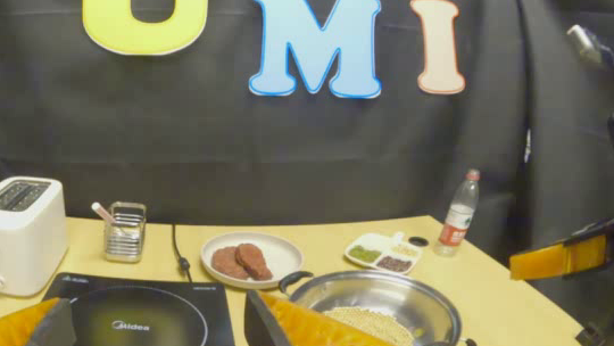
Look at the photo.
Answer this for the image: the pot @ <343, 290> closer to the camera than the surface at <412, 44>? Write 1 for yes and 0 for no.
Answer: 1
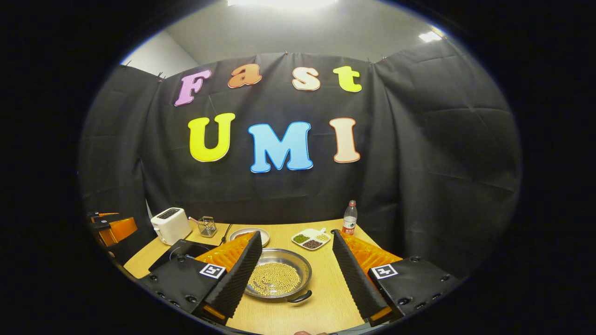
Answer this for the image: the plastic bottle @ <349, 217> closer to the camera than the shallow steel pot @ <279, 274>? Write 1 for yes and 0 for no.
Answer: 0
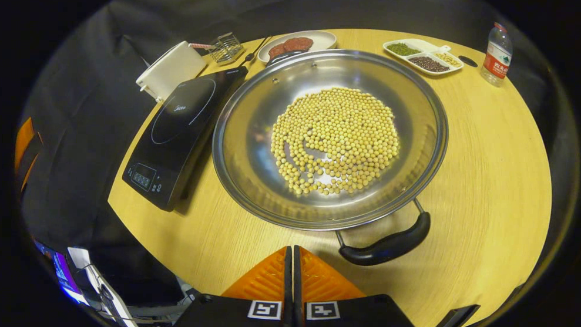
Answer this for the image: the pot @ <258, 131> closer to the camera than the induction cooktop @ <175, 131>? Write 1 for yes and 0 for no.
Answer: 1
